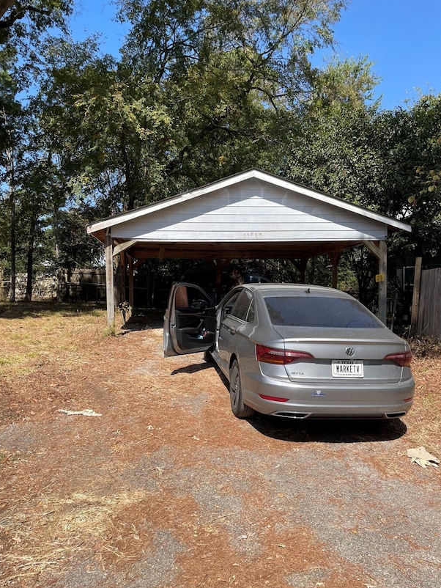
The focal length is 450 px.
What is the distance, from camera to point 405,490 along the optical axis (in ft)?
12.0

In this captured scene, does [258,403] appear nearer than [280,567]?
No

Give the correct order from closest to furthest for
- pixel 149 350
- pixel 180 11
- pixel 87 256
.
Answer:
pixel 149 350, pixel 180 11, pixel 87 256

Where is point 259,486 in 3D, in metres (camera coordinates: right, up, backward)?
(0.32, -1.56, -3.65)

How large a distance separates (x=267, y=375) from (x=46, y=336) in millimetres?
8429

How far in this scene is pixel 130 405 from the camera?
5.89 metres

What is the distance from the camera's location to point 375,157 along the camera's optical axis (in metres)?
14.0

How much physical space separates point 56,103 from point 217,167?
6.69 meters

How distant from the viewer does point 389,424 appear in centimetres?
524

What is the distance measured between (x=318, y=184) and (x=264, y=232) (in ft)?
16.0

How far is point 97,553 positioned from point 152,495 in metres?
0.76

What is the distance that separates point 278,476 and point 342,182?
12309 millimetres

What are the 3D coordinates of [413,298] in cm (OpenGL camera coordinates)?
(430, -9, -1006)

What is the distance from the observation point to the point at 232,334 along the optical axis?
582 cm

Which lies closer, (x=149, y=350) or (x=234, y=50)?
(x=149, y=350)

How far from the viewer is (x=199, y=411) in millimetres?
5593

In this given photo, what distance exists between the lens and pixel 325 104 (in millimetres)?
21374

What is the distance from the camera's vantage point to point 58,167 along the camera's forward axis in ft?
61.3

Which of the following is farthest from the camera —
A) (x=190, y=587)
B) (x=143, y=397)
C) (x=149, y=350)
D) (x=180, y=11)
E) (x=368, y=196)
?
(x=180, y=11)

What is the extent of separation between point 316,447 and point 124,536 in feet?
7.34

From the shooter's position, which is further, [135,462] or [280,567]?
[135,462]

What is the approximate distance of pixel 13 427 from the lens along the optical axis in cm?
497

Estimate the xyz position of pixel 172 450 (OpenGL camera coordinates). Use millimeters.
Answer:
(-465, -1517, -4375)
